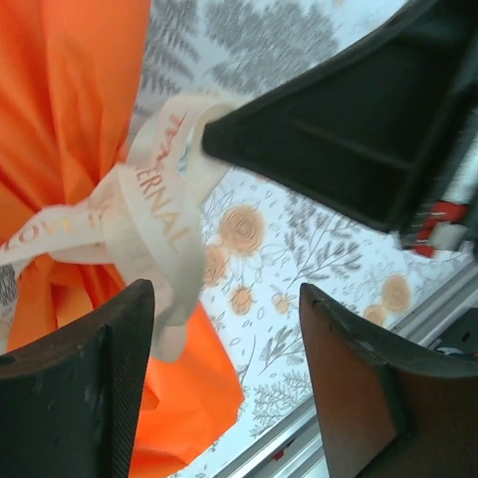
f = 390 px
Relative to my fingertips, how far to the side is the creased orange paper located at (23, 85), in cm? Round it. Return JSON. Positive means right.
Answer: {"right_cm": -11}
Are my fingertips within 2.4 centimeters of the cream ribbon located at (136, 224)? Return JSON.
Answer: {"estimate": false}
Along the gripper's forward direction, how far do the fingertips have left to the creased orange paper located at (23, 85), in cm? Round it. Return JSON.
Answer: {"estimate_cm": 11}
